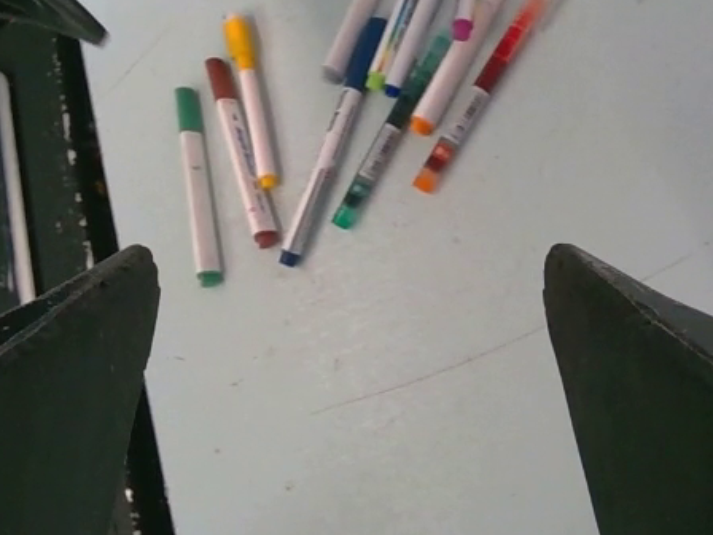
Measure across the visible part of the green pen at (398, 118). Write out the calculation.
True span ≈ 11.2 cm
Edge pixels: (342, 226), (443, 33)
Span in pixels = √((443 − 342)² + (226 − 33)²) = 218 px
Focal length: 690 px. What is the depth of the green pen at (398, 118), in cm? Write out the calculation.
Depth = focal length × true span ÷ span in pixels = 690 × 11.2 ÷ 218 = 35.4 cm
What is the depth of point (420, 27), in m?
0.361
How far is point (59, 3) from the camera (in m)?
0.266
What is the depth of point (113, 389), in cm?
12.1
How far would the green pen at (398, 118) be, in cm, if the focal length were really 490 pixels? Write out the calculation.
Depth = focal length × true span ÷ span in pixels = 490 × 11.2 ÷ 218 = 25.2 cm
